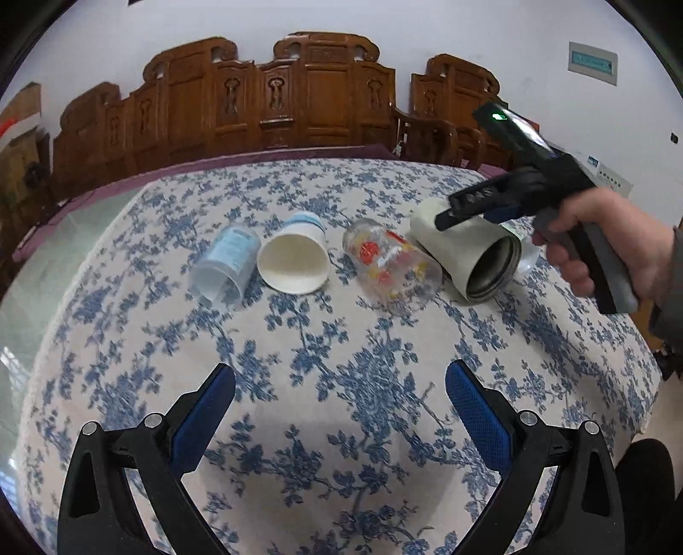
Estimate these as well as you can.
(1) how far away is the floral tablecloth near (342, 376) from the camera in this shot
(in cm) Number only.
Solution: 20.7
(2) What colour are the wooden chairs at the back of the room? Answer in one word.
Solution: Brown
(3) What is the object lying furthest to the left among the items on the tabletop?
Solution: It is a pale blue, see-through plastic cup.
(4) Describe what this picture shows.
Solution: A gripper faces a table with a patterned cloth, where several cups lie on their sides while a hand holds a dark device at the right.
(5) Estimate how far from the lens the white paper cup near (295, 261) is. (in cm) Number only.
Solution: 25.4
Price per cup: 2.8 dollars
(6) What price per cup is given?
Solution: 2.8 dollars
